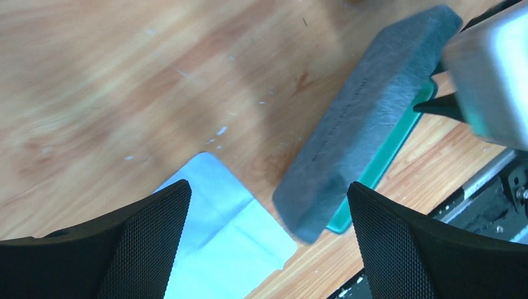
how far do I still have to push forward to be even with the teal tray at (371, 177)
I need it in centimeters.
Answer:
5.7 cm or so.
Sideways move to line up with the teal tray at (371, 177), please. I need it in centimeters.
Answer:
9.1 cm to the right to line up with the teal tray at (371, 177).
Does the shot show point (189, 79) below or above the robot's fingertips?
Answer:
Point (189, 79) appears above the robot's fingertips in the shot.
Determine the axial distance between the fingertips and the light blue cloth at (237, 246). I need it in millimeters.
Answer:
That'd be 7 mm.
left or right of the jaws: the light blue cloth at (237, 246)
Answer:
Left, as far as I can tell.
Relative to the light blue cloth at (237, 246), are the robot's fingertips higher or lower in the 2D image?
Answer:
In the 2D image, the robot's fingertips appear higher than the light blue cloth at (237, 246).
